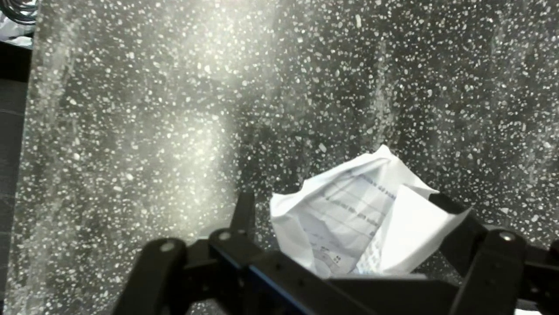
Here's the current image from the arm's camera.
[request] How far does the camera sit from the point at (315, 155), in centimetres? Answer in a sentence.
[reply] The camera is separated from the point at (315, 155) by 18.2 cm.
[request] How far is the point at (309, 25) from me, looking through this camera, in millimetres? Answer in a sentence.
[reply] In this image, the depth of the point at (309, 25) is roughly 172 mm.
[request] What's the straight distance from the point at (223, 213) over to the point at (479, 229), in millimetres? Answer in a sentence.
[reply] The actual distance between the point at (223, 213) and the point at (479, 229) is close to 126 mm.
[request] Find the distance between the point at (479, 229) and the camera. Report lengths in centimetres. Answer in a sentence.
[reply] The camera is separated from the point at (479, 229) by 11.6 cm.
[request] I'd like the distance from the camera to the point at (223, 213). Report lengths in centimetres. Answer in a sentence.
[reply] Seen from the camera, the point at (223, 213) lies at a depth of 18.6 cm.
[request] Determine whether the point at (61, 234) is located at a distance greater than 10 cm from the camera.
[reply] yep
